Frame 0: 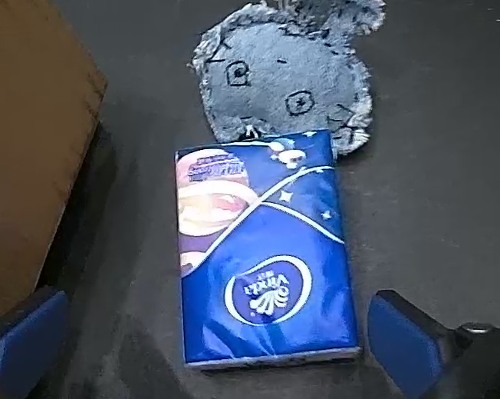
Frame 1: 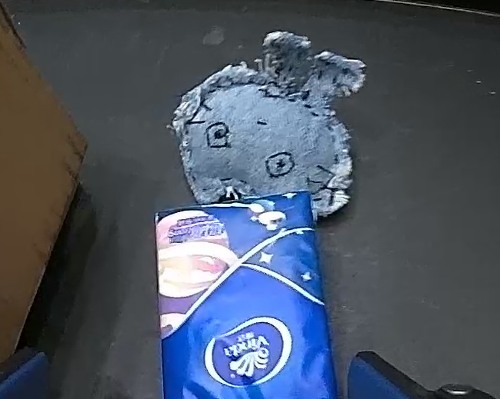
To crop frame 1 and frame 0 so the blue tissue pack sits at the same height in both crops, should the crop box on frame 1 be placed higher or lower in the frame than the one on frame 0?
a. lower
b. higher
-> a. lower
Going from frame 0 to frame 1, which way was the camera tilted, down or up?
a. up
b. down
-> a. up
